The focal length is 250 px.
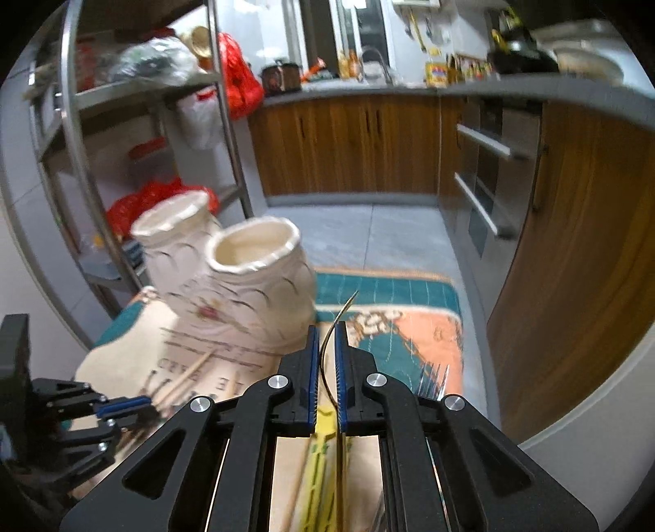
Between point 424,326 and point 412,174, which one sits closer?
point 424,326

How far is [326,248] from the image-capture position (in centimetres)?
130.2

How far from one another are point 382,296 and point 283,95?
1.642 meters

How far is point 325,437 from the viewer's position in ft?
0.507

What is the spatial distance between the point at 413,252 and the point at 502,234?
2.171ft

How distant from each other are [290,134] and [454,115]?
3.237ft

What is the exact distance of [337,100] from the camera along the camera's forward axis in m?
1.232

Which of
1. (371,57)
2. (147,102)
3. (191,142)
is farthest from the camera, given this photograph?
(371,57)

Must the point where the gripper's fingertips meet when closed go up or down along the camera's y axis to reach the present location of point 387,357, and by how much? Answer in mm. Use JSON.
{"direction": "down", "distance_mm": 40}

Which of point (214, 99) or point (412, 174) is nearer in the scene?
point (214, 99)

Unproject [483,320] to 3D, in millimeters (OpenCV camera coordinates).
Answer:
(502, 160, 694)

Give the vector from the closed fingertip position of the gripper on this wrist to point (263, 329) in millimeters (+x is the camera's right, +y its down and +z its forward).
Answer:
(-54, 12, 70)

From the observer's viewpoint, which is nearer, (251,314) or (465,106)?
(251,314)

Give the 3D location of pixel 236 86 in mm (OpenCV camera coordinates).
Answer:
(-508, -1020, 1052)

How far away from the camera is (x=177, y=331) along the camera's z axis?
25.5 centimetres

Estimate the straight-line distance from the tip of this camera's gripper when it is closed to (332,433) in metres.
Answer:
0.087

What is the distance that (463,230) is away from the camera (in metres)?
0.962

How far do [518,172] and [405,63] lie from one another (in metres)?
1.600

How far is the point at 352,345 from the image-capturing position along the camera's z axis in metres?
0.226

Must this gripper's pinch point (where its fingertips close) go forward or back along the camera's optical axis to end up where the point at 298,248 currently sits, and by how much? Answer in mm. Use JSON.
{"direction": "forward", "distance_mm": 67}

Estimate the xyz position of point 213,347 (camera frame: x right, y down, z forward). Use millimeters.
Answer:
(-119, 80, 236)

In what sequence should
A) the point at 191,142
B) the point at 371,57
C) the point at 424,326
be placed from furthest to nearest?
1. the point at 371,57
2. the point at 191,142
3. the point at 424,326

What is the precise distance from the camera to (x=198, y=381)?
8.01 inches

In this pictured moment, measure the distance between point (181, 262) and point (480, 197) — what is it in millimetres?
873

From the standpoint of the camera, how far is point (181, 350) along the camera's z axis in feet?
0.766

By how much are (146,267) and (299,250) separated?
150 millimetres

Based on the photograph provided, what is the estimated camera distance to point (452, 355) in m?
0.199
